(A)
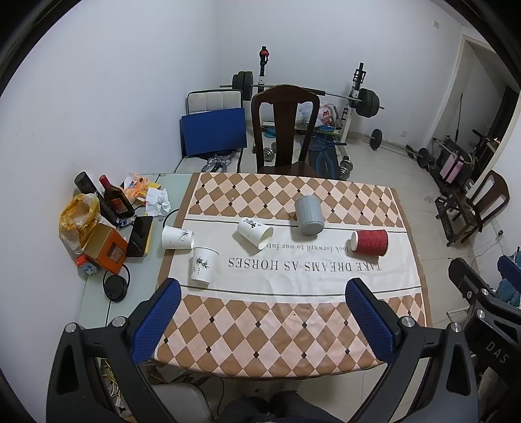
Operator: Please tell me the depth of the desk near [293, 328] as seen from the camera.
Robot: about 0.462 m
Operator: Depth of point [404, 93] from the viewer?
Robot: about 1.680 m
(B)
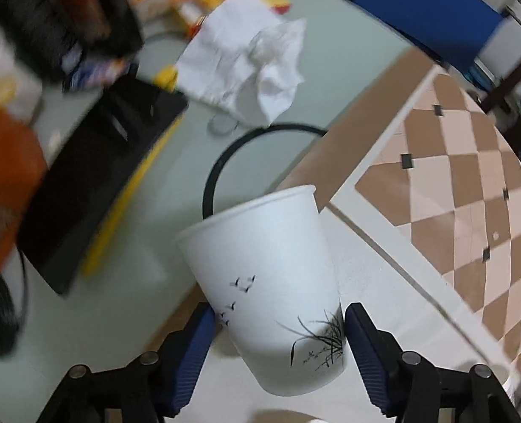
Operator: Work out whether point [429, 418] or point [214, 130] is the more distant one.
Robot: point [214, 130]
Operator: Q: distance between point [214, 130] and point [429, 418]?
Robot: about 0.204 m
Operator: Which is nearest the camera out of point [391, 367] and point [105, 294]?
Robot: point [391, 367]
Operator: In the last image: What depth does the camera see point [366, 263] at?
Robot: about 0.175 m
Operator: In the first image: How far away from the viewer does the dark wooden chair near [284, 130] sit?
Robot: about 1.135 m
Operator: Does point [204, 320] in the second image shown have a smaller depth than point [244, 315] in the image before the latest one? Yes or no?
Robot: yes
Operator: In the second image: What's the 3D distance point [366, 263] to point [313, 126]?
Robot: about 0.112 m
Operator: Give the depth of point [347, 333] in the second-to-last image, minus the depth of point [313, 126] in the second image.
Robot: 0.254 m
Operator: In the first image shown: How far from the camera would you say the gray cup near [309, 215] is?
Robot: about 0.580 m
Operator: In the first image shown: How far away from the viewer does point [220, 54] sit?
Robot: about 1.569 m
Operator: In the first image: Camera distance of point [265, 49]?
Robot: about 1.382 m
